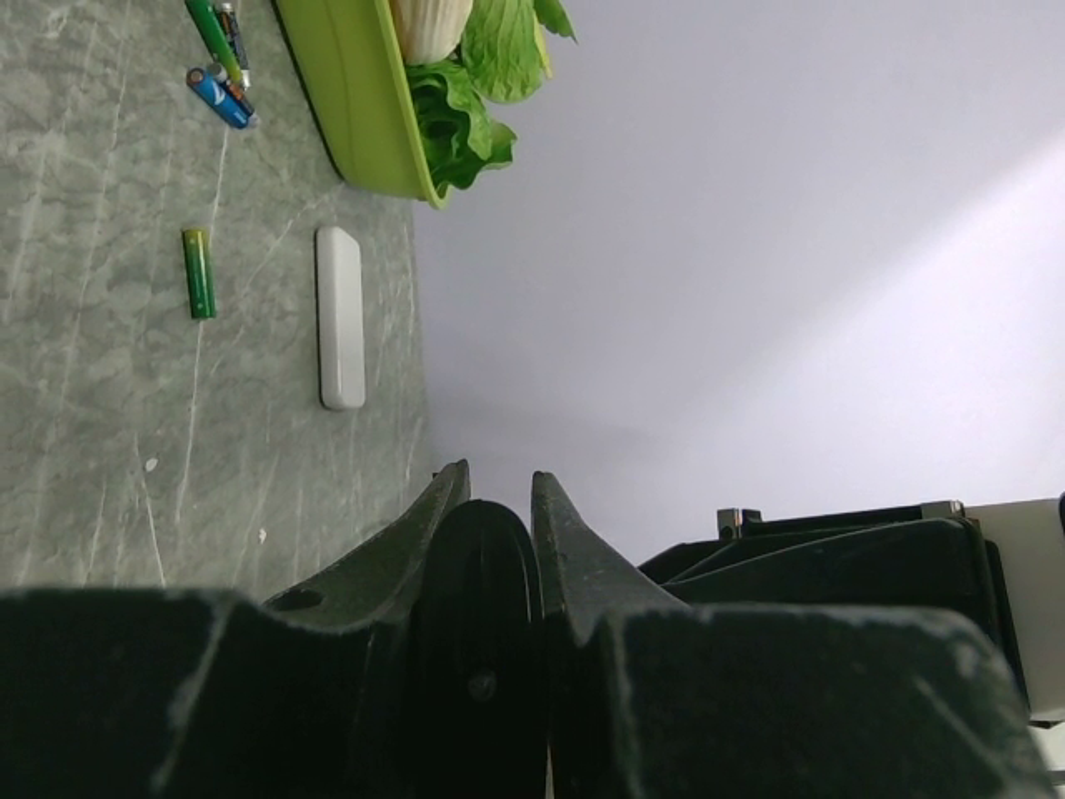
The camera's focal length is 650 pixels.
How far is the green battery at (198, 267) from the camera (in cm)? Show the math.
Real size: about 4.3 cm
Endpoints: (194, 229), (204, 318)
Size in the image = sqrt((204 - 194)^2 + (318 - 229)^2) = 90 px
Distance from the camera = focal length * real size / size in the image = 650 * 4.3 / 90 = 31.1 cm
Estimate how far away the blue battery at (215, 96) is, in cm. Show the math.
Real size: about 4.0 cm
Endpoints: (189, 70), (245, 126)
Size in the image = sqrt((245 - 189)^2 + (126 - 70)^2) = 79 px
Distance from the camera = focal length * real size / size in the image = 650 * 4.0 / 79 = 32.9 cm
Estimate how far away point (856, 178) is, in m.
0.755
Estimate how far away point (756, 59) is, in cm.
74.3
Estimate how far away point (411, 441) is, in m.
0.716
